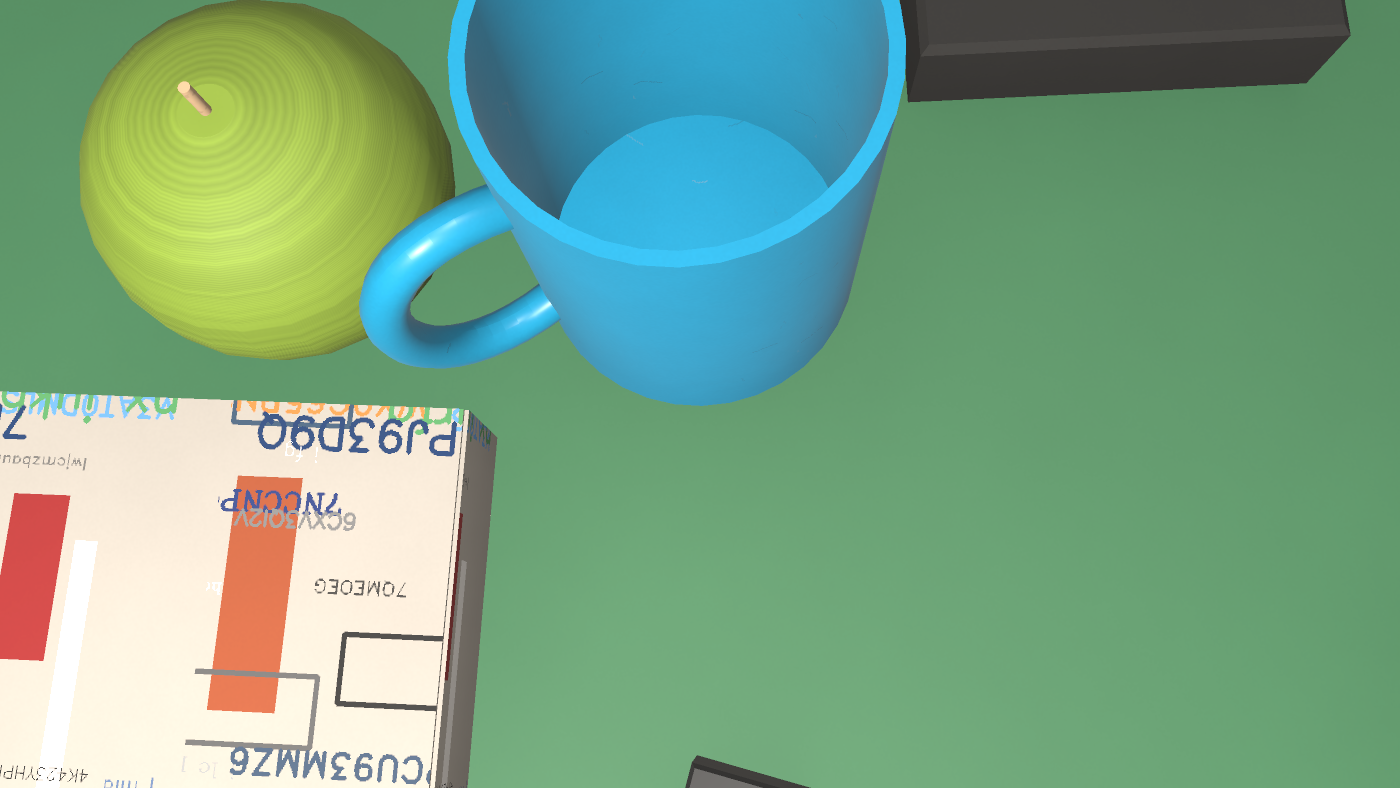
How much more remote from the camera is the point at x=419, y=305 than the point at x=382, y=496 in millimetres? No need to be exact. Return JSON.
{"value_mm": 46}

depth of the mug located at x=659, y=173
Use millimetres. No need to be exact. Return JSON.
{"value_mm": 326}

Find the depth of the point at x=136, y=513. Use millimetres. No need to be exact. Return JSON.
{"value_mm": 280}

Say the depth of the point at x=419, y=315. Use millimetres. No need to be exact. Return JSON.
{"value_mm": 324}

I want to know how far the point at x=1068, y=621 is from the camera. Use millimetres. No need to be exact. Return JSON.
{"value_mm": 300}

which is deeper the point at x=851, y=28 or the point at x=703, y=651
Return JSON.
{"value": "point at x=703, y=651"}

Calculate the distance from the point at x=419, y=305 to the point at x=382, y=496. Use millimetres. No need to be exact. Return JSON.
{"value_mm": 65}

